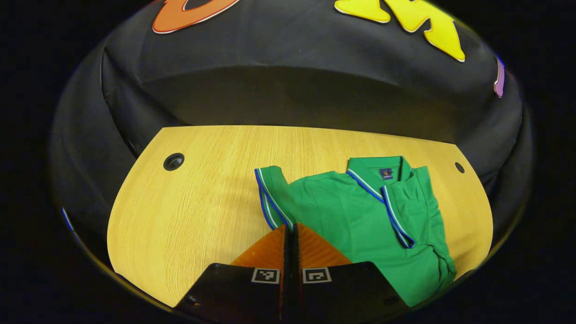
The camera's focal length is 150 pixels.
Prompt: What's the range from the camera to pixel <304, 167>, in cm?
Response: 29 centimeters

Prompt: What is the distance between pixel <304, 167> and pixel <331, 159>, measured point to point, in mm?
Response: 65 millimeters

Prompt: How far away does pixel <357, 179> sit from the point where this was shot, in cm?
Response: 26 centimeters

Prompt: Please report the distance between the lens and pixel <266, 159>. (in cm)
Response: 30 centimeters

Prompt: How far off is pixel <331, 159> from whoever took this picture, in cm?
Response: 31 centimeters

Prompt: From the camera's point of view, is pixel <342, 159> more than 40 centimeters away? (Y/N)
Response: N

